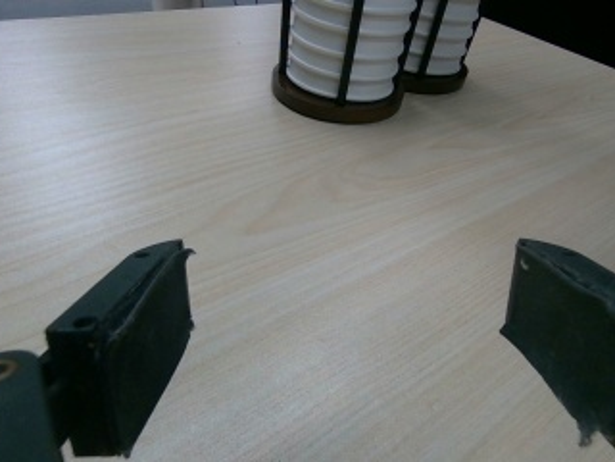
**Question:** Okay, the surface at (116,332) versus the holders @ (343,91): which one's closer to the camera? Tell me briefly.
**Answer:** The surface at (116,332), I think.

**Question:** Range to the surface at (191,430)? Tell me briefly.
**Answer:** 14 centimetres from the camera.

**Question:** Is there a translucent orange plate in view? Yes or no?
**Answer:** no

